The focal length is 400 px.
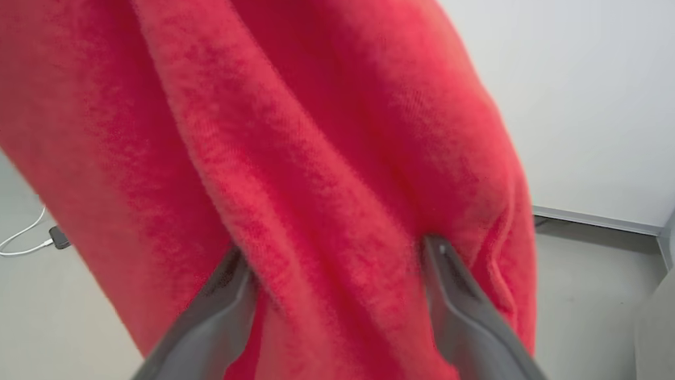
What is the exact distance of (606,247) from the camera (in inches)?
27.50

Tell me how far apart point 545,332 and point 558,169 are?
10.26 inches

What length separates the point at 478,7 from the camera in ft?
1.804

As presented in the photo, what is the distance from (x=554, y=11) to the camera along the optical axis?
516mm

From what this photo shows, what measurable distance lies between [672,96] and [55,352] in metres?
0.998

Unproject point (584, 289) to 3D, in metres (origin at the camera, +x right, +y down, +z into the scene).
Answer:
(0.411, 0.165, 0.630)

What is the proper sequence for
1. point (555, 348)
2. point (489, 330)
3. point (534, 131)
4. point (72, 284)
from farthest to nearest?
1. point (72, 284)
2. point (534, 131)
3. point (555, 348)
4. point (489, 330)

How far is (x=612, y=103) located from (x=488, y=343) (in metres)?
0.615

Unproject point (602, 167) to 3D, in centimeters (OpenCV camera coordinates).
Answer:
(41.3, -3.6, 60.2)

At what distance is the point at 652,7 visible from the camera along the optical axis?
0.471 meters

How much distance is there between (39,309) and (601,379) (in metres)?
0.932

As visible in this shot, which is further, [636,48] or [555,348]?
[555,348]

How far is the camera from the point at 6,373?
1.960 ft

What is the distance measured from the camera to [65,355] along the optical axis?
616 mm

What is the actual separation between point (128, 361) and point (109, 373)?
0.102 feet

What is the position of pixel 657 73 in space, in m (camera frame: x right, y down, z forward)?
(0.417, -0.153, 0.505)

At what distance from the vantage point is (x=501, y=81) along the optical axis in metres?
0.592

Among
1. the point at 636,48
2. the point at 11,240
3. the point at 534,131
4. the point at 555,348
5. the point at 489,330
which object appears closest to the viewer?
the point at 489,330

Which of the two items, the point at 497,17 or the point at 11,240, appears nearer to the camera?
the point at 497,17

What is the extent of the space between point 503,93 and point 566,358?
0.400 metres

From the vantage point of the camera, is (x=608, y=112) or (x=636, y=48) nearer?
(x=636, y=48)

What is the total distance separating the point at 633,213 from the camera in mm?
625

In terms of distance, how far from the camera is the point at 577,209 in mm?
660
